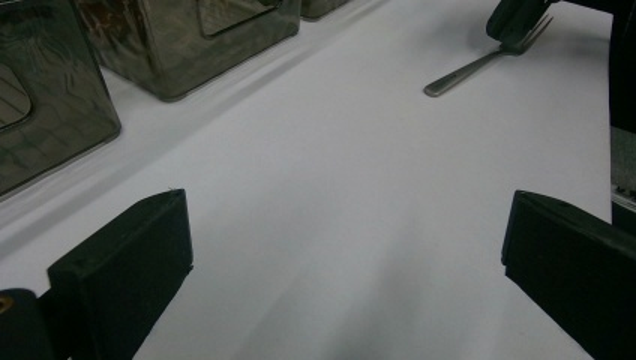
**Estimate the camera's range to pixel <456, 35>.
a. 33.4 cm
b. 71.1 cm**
a.

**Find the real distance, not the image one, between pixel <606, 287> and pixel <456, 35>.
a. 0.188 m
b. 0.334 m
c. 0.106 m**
b.

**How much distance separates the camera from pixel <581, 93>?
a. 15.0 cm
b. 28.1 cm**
b.

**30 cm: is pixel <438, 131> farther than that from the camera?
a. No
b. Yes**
a.

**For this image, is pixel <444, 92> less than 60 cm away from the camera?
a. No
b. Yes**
b.

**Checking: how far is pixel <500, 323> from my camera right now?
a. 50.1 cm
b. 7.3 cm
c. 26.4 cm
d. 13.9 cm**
d.

